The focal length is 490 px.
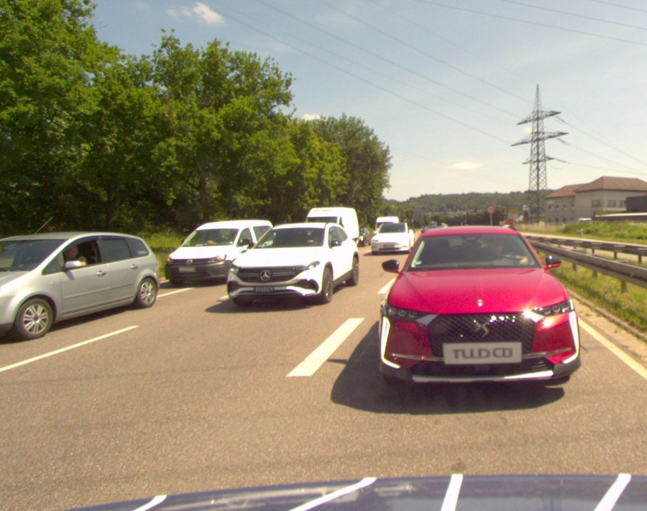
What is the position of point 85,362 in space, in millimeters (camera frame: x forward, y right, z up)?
(7620, -2886, -1360)

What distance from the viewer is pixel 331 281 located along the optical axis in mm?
10476

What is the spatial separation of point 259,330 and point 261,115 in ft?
56.1

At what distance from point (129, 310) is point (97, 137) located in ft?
62.6

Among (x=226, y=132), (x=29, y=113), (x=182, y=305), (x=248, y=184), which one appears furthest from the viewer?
(x=248, y=184)

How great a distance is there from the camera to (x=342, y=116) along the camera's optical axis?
5569 centimetres

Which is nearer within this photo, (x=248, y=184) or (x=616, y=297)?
(x=616, y=297)

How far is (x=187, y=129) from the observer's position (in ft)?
74.0

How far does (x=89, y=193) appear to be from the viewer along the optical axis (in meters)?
33.6

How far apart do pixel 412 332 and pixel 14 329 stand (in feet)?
21.2

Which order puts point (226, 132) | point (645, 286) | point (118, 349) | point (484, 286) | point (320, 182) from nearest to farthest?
point (484, 286) < point (645, 286) < point (118, 349) < point (226, 132) < point (320, 182)

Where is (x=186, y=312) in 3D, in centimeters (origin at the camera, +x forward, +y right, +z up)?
(1120, -251, -113)

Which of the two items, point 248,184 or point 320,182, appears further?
point 320,182

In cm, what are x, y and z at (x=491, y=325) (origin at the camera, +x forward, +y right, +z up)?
(385, 138, -58)

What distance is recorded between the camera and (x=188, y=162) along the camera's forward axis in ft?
75.8

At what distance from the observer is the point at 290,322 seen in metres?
9.19

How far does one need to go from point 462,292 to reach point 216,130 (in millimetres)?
20391

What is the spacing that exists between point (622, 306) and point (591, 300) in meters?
0.74

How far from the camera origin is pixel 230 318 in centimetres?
1006

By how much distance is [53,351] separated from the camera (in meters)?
8.53

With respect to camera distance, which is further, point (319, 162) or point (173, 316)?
point (319, 162)

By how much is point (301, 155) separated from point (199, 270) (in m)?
21.9

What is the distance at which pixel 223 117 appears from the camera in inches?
942
